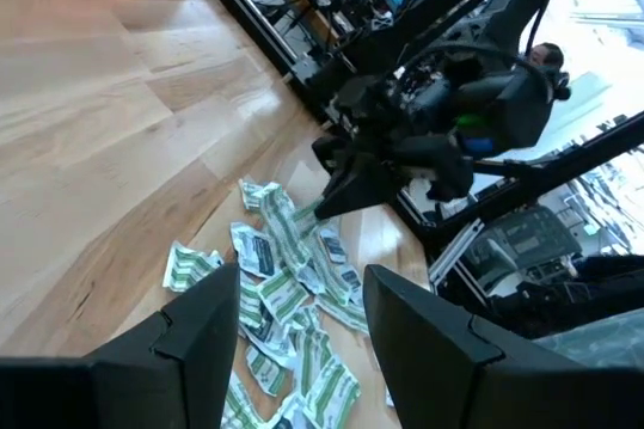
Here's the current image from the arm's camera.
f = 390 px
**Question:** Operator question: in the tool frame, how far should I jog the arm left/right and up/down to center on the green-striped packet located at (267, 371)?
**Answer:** Move 0.9cm to the left and 13.3cm down.

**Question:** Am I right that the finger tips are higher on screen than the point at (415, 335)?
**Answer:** Yes.

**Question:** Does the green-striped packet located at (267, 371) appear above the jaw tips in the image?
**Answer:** No.

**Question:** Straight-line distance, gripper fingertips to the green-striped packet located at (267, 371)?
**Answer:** My estimate: 17.7cm.

